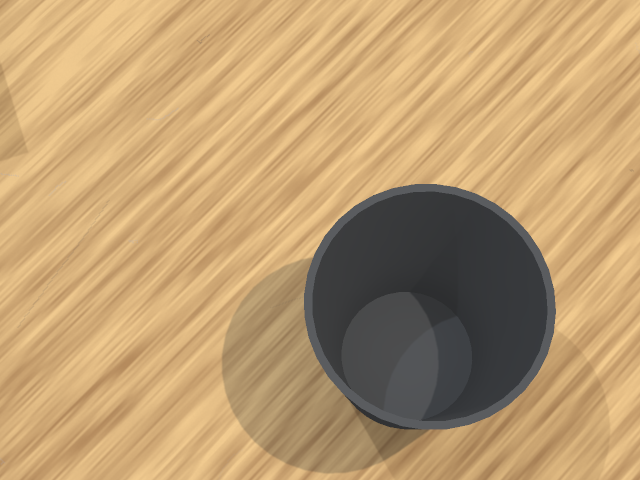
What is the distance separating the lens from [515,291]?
0.471 metres

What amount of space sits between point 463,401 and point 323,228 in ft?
0.344

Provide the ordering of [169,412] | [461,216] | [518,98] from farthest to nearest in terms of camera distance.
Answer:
[518,98], [169,412], [461,216]

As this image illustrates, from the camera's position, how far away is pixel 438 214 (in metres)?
0.467

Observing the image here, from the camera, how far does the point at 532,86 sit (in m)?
0.576

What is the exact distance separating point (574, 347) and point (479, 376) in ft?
0.179

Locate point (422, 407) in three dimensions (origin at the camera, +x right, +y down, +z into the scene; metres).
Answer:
(0.045, 0.073, 0.529)

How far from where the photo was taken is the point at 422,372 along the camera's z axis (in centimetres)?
53.4

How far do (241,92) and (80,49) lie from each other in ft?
0.262

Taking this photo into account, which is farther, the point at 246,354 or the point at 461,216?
the point at 246,354

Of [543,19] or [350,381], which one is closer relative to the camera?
[350,381]

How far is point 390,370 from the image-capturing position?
53.4cm

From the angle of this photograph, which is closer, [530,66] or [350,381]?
[350,381]

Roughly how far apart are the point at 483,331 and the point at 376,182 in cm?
9.0

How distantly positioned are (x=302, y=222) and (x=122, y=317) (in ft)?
0.300

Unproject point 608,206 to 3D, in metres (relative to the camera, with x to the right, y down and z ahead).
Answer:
(0.133, -0.015, 0.560)

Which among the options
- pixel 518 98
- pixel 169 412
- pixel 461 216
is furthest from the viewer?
pixel 518 98

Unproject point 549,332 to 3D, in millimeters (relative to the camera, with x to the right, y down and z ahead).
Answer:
(82, 33, 436)

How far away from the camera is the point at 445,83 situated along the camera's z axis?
1.890 feet

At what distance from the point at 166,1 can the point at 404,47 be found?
0.117m

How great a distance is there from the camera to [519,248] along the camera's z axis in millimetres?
452

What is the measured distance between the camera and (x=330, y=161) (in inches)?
22.23

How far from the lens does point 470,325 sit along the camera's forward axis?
0.531 meters
